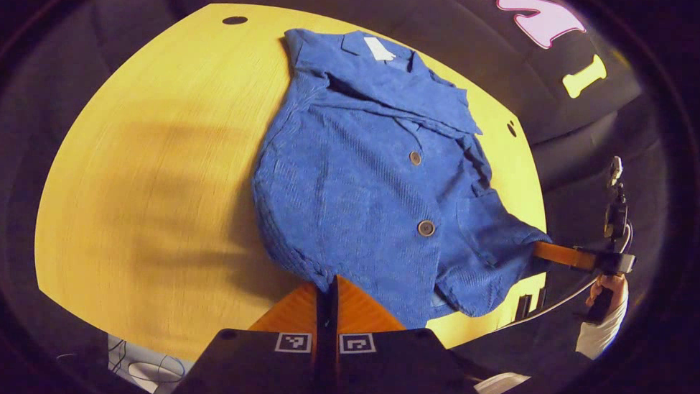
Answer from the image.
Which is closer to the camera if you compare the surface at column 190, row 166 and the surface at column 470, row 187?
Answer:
surface at column 190, row 166
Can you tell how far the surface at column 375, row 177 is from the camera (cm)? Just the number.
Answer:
28.3
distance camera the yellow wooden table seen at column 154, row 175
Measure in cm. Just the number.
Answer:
18.6
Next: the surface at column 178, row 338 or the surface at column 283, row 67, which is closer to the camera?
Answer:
surface at column 178, row 338
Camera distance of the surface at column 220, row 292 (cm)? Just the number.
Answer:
17.8
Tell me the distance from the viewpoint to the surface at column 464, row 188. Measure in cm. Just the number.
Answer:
34.1
